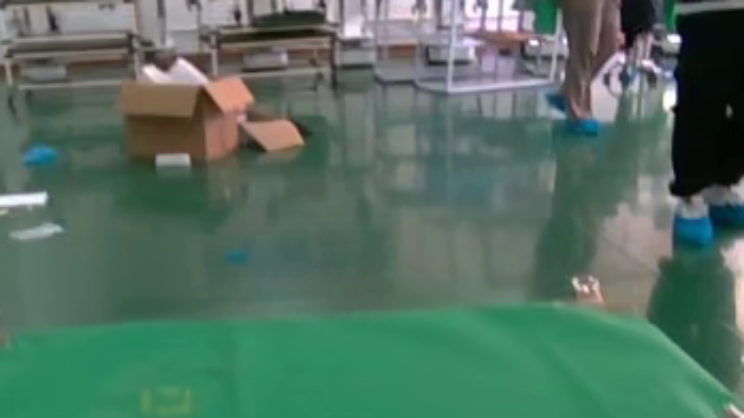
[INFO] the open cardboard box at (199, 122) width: 354 mm
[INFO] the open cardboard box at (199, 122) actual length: 589 mm
